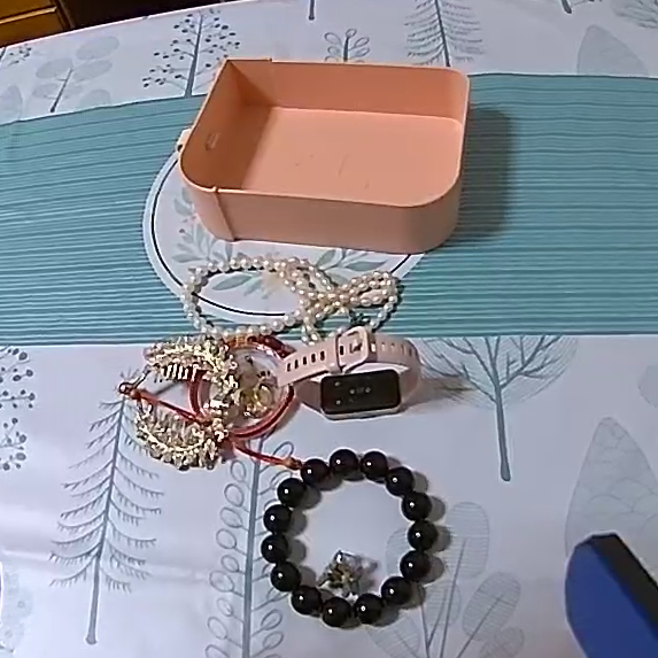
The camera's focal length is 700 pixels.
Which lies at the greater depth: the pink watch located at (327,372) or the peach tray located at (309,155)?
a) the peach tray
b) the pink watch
a

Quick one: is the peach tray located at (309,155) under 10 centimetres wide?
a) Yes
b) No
b

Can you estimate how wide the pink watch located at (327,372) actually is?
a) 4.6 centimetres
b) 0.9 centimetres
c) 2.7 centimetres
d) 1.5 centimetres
a

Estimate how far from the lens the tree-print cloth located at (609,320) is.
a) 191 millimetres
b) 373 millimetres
b

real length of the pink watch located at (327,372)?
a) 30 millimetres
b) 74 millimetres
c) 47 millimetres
b

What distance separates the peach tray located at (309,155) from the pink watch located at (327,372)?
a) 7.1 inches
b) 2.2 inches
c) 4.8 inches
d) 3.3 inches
a

